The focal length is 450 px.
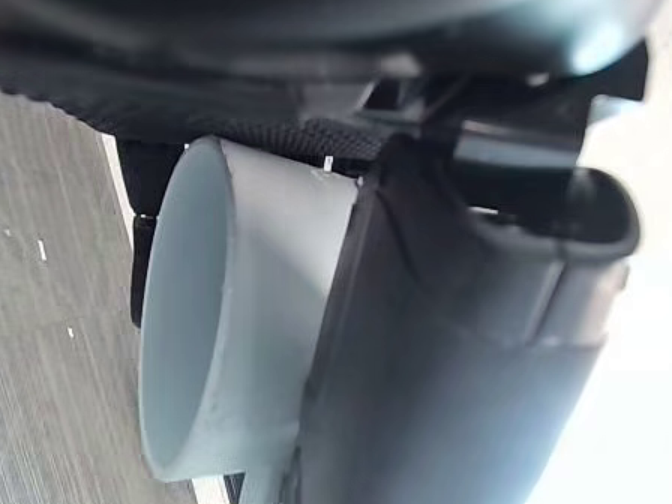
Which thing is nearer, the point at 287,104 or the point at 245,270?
the point at 287,104

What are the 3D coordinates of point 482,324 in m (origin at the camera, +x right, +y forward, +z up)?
(0.018, 0.057, -0.009)

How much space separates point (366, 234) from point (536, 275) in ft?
0.07

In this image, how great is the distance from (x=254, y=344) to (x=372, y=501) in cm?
3.4

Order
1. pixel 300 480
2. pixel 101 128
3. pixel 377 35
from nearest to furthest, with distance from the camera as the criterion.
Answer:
1. pixel 377 35
2. pixel 300 480
3. pixel 101 128

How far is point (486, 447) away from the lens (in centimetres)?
6.6

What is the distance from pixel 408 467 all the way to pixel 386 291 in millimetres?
27

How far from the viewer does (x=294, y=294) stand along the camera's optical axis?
0.09 m

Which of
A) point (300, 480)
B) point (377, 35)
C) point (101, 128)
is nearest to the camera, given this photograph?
point (377, 35)

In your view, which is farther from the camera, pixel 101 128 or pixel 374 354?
pixel 101 128

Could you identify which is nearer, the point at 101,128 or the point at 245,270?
the point at 245,270

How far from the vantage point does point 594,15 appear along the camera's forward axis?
0.175 feet

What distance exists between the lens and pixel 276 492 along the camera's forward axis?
0.09m

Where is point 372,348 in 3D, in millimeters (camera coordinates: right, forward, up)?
(5, 65, -14)

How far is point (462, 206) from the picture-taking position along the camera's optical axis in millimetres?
55

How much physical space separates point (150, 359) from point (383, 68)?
0.12 meters

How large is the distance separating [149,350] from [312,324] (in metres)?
0.07

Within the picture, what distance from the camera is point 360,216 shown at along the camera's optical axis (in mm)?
67

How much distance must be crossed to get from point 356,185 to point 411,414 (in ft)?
0.23

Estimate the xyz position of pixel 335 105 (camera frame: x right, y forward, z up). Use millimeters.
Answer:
(0, 60, 19)

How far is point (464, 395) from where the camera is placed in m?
0.06

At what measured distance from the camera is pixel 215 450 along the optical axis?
0.09m

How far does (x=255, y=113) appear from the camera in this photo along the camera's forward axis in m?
0.06
